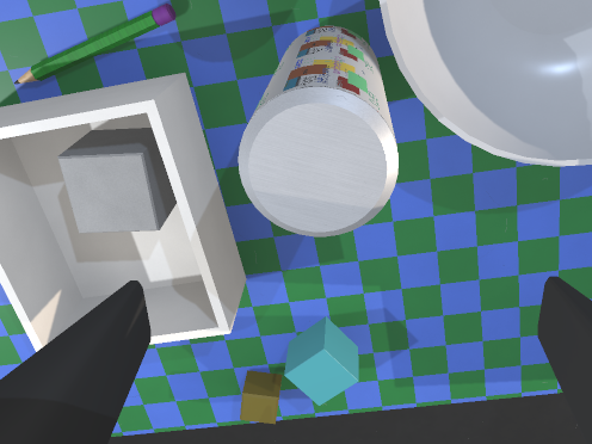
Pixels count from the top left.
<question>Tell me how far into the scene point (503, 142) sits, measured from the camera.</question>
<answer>26.6 cm.</answer>
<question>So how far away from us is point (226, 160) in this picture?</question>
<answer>33.1 cm.</answer>
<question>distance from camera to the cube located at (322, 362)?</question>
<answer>35.1 cm.</answer>
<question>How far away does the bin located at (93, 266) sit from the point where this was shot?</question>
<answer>36.9 cm.</answer>
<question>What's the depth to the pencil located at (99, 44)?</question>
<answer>29.9 cm.</answer>
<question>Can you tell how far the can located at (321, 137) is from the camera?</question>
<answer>18.0 cm.</answer>
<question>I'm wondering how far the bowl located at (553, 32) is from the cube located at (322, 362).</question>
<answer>22.5 cm.</answer>
